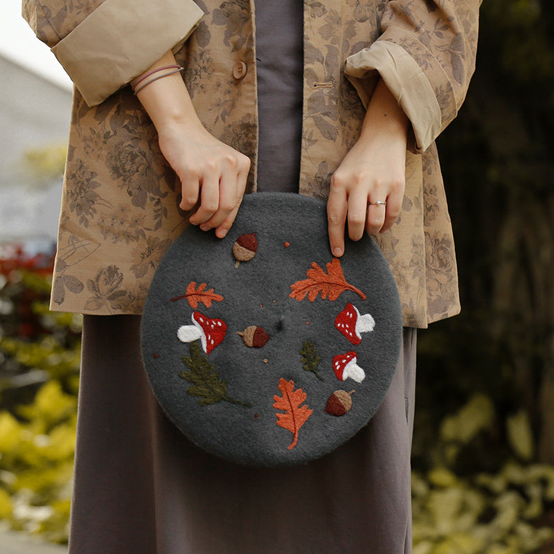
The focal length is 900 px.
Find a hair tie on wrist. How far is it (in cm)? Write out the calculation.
Location: (156, 77)
Edges: (132, 88), (180, 66)
Size in pixels = sqrt((180 - 132)^2 + (88 - 66)^2) = 53 px
True size: about 5.4 cm
Distance = focal length * true size / size in pixels = 900 * 5.4 / 53 = 91.7 cm
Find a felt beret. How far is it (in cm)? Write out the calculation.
Location: (271, 334)
Edges: (225, 456), (320, 201)
Size in pixels = sqrt((320 - 225)^2 + (456 - 201)^2) = 272 px
True size: about 27.8 cm
Distance = focal length * true size / size in pixels = 900 * 27.8 / 272 = 92.0 cm
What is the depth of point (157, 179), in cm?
95.7
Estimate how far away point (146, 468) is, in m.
1.073
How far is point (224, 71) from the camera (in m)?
0.948
